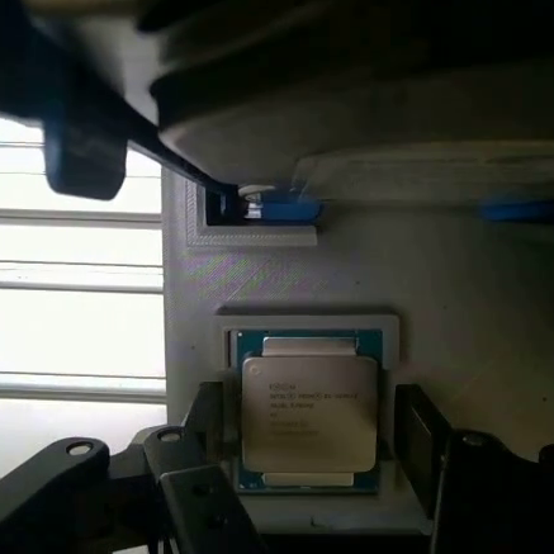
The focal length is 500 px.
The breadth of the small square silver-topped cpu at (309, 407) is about 4 cm.
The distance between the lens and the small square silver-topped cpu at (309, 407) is 15 cm.
